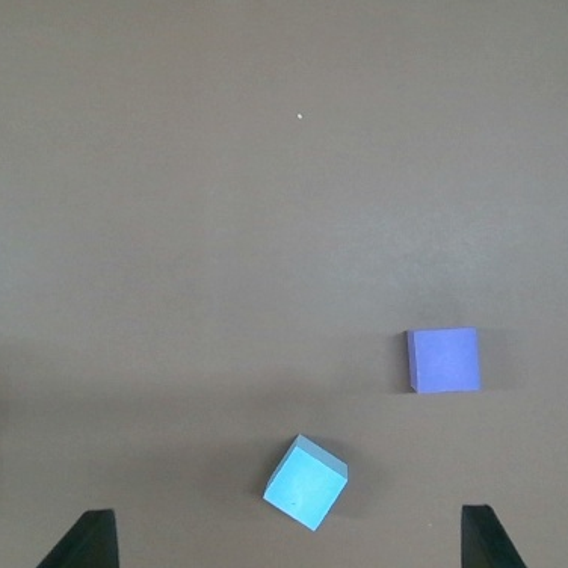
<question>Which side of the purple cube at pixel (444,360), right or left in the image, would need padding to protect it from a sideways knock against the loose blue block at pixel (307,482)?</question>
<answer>left</answer>
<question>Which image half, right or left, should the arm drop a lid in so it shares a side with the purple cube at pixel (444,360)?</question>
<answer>right</answer>
